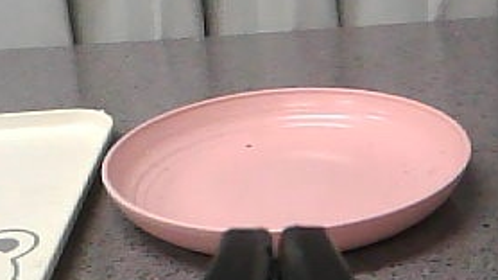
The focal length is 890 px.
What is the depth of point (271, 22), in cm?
86.6
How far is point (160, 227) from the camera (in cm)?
42.0
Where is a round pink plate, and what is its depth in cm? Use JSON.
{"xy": [352, 162], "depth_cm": 51.8}
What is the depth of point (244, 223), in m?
0.452
